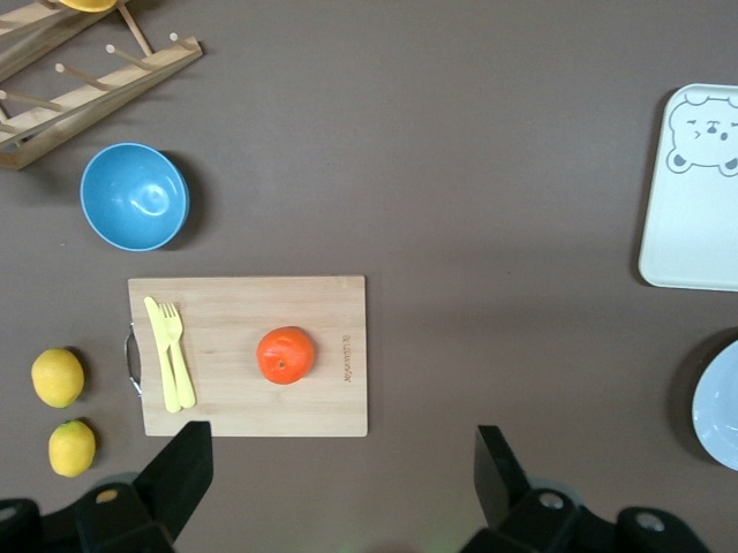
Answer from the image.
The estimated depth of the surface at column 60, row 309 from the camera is 64 centimetres.
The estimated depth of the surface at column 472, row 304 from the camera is 63 centimetres.
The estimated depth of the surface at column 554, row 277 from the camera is 62 centimetres.
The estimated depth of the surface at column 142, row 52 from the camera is 58 centimetres.
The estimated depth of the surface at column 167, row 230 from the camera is 59 centimetres.
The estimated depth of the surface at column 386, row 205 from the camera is 61 centimetres.
